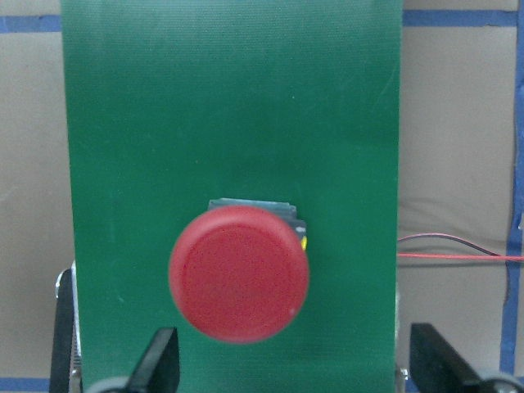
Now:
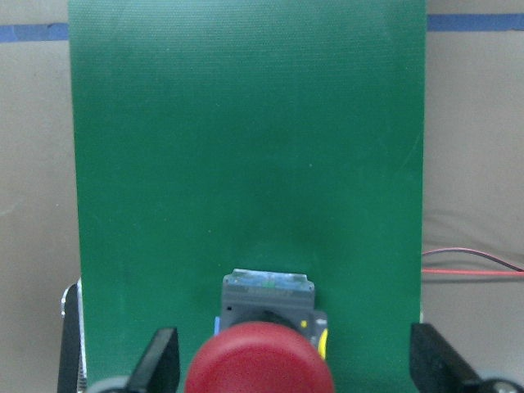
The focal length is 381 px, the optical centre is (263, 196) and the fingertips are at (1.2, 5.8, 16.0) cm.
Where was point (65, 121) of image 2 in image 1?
[57, 112]
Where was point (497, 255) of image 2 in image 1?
[472, 241]
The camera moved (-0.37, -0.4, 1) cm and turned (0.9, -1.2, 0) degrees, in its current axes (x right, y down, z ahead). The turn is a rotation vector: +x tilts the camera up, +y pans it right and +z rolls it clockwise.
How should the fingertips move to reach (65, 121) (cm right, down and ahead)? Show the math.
Match in image 1: (57, 112)
Lens distortion: small
Corrected for the turn = (57, 112) rotated by (-0.9, 1.2, 0) degrees = (68, 119)
Parallax in x = 68 − 65 = 3 px, too small to triangulate
Estimated depth ≈ 23.8 cm
Right of the camera = (x − centre x) × depth / focal length = (65 − 263) × 23.8 / 381 = -12.4 cm
Down from the camera = (y − centre y) × depth / focal length = (121 − 196) × 23.8 / 381 = -4.7 cm
From the fingertips = (right, down, depth) − fingertips = (-12.4, -4.7, 23.8) − (1.2, 5.8, 16.0) = (-13.6, -10.5, 7.8) cm
Is that point where the fingertips would close? no
